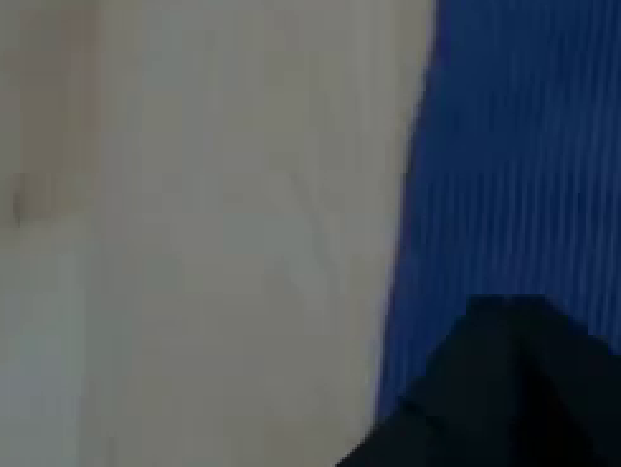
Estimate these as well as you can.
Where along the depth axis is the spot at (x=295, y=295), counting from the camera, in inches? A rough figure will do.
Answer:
8 in.
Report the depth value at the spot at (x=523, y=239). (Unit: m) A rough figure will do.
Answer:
0.19 m.
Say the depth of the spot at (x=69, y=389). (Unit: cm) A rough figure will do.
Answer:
23 cm.
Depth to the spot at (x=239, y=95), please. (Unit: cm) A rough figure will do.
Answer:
22 cm.
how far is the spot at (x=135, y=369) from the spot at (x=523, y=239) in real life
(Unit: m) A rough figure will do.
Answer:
0.10 m.
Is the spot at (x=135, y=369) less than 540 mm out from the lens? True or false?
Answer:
True.
